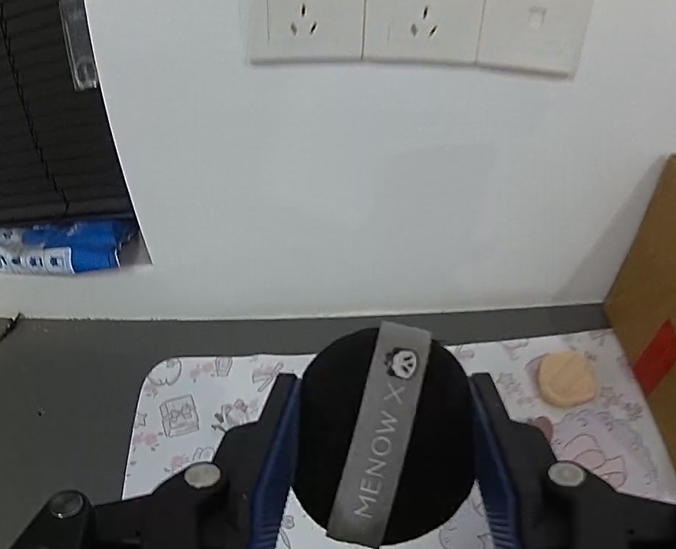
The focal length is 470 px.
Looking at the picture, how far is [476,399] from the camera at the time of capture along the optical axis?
0.332 feet

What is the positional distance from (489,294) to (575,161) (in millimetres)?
181

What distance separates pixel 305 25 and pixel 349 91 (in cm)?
6.3

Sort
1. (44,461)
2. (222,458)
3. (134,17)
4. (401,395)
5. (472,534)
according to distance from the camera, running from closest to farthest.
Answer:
(222,458)
(401,395)
(134,17)
(472,534)
(44,461)

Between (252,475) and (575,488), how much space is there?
56 millimetres

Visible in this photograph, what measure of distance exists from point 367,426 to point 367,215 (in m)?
0.332

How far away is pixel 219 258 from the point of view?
0.452m

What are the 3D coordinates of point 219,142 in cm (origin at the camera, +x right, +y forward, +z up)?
(-9.7, 36.2, 10.6)

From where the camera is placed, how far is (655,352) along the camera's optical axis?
39.5 centimetres

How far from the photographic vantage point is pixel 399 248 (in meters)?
0.449

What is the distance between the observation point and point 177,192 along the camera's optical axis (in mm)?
394

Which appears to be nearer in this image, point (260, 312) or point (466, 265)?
point (466, 265)

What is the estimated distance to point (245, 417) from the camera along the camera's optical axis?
42.8cm

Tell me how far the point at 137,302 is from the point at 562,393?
0.457 m

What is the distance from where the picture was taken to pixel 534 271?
47.7 centimetres

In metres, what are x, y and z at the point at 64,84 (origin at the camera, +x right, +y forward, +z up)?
(-0.254, 0.352, 0.168)

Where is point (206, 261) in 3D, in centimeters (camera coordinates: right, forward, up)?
(-13.0, 45.5, 1.3)

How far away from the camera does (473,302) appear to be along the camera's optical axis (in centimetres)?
50.9

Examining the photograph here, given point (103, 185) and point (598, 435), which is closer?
point (598, 435)

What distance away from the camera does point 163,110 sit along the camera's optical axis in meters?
0.338

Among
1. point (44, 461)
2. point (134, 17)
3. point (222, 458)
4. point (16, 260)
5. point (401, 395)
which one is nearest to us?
point (222, 458)

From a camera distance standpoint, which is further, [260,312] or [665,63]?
[260,312]

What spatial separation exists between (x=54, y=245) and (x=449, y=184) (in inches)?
15.88
